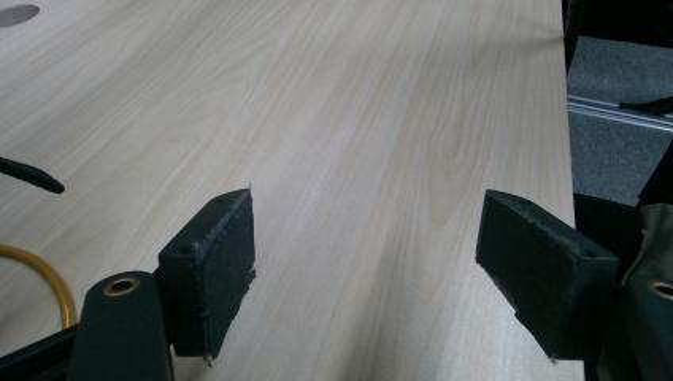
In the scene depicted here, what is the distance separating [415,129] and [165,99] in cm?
18.5

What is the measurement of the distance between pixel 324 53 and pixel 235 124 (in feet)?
0.345

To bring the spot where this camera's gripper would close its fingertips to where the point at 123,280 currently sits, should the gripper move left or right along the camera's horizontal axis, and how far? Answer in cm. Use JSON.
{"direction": "left", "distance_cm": 5.2}

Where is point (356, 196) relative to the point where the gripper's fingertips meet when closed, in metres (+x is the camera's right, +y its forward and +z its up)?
(0.002, 0.086, 0.004)

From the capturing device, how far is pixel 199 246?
70 mm

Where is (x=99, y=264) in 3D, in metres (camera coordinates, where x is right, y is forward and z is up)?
(-0.123, 0.178, -0.038)

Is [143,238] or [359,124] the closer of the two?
[143,238]

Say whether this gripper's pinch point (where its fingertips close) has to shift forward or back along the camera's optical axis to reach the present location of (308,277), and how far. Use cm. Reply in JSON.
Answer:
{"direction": "forward", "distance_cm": 5.7}

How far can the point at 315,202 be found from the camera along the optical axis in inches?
7.79

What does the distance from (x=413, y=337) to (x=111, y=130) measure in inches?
9.23

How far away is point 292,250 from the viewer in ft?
0.591

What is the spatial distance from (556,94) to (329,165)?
0.178 m

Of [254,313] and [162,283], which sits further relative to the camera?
[254,313]

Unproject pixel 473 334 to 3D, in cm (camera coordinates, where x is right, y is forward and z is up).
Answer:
(6.1, 15.3, -6.4)

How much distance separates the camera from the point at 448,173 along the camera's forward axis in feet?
0.684

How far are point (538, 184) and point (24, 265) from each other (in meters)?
0.285

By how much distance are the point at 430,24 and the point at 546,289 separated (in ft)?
0.977

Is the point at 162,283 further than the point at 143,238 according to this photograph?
No

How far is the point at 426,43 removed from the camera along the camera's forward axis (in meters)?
0.294

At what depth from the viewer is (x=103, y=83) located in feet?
0.892

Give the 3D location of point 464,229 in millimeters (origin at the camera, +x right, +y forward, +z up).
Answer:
(69, 185, -21)

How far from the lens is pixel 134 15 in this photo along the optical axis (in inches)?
13.34

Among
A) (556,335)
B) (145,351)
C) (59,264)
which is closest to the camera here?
(145,351)

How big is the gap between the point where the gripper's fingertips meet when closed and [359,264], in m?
0.068

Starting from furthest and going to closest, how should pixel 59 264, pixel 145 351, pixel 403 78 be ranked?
pixel 403 78 → pixel 59 264 → pixel 145 351

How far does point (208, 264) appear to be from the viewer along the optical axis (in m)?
0.070

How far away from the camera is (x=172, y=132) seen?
0.774 ft
